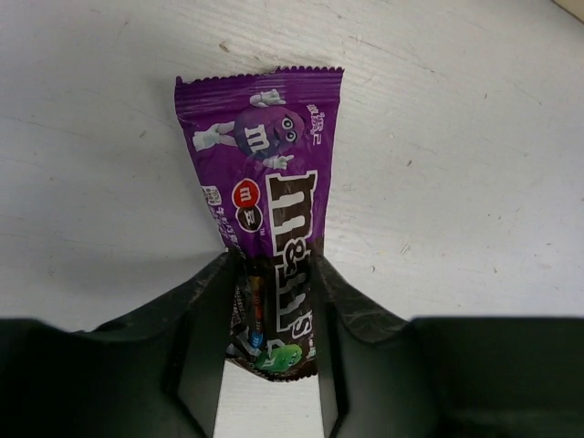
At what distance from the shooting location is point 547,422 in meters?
0.029

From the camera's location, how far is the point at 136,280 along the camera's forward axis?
15.2cm

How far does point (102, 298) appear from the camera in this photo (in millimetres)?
151

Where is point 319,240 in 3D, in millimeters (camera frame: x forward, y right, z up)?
(151, 15, -8)

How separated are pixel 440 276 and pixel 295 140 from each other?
0.121 meters

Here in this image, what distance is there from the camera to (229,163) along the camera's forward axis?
12.5 cm

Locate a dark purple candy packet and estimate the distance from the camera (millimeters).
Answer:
[260,164], 127 millimeters

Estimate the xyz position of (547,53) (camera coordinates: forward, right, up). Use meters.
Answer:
(0.163, 0.121, 0.078)

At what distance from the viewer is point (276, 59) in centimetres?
13.4

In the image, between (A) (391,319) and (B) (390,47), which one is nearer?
(A) (391,319)

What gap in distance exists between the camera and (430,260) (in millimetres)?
191

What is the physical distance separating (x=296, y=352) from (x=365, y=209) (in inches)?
2.84

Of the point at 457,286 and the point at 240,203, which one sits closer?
the point at 240,203

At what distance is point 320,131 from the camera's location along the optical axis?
0.447 feet

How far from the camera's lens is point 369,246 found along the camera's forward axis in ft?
0.581

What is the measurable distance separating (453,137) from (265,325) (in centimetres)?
12.1

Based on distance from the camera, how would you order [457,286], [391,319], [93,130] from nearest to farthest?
[391,319] < [93,130] < [457,286]

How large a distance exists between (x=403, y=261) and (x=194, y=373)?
13.3 centimetres
